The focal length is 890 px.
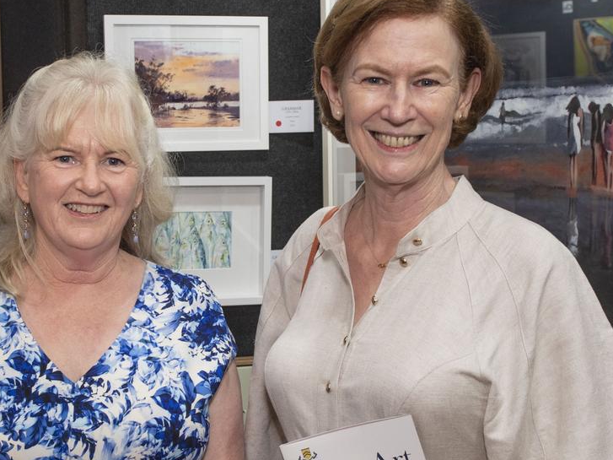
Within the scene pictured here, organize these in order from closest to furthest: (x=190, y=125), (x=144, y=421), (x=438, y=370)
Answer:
(x=438, y=370) < (x=144, y=421) < (x=190, y=125)

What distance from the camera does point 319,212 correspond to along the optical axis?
1856 mm

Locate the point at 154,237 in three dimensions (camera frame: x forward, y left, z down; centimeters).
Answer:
(204, 34, 2)

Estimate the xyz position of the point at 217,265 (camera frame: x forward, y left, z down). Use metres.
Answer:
(2.96, 0.29, 0.12)

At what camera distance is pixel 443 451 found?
1437 mm

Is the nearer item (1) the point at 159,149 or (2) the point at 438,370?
(2) the point at 438,370

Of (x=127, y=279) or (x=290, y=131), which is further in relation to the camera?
(x=290, y=131)

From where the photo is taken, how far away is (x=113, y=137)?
1.78m

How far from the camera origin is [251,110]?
9.60ft

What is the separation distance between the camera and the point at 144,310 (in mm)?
1859

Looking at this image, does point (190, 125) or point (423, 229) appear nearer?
point (423, 229)

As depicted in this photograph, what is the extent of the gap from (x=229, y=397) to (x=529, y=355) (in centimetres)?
71

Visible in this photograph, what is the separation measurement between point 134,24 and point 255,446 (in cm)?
156

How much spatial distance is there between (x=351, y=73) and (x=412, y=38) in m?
0.14

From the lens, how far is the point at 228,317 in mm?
3022

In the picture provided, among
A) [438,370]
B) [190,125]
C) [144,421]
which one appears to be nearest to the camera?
[438,370]

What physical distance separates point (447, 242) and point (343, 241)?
243 millimetres

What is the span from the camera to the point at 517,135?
2.01 meters

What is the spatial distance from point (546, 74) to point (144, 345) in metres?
1.02

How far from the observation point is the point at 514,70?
2.00 m

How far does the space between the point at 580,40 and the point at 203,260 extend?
155 cm

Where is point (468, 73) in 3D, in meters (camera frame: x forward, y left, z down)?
(1.60, -0.29, -0.28)

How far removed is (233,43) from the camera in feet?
9.52
